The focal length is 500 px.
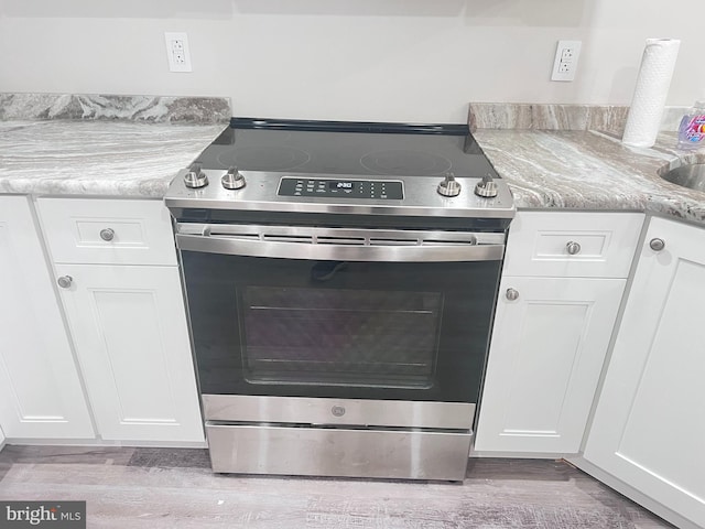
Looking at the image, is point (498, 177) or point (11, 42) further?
point (11, 42)

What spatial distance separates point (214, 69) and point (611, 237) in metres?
1.24

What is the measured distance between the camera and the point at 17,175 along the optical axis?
1.13 metres

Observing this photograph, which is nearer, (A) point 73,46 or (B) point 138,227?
(B) point 138,227

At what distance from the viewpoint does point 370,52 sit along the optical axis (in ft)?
5.05

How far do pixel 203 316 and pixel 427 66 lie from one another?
1.01 m

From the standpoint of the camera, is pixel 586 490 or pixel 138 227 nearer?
pixel 138 227

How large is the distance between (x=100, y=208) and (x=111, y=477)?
34.0 inches

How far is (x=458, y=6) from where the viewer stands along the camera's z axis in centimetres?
147

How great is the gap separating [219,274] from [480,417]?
0.83m

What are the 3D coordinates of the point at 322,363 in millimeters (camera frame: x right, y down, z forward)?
(-80, 259, 1312)

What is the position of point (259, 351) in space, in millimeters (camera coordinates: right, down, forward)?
(-242, 225, 1299)

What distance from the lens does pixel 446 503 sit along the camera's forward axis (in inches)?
57.3

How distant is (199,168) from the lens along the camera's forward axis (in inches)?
45.1

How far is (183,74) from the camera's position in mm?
1577

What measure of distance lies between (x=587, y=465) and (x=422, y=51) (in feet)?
4.44

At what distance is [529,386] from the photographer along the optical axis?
1.36 metres

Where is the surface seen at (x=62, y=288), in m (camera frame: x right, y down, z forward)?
(-0.73, 0.06, 1.25)

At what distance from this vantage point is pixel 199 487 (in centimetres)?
149

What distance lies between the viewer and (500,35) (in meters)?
1.50

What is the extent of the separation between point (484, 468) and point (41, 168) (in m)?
1.49
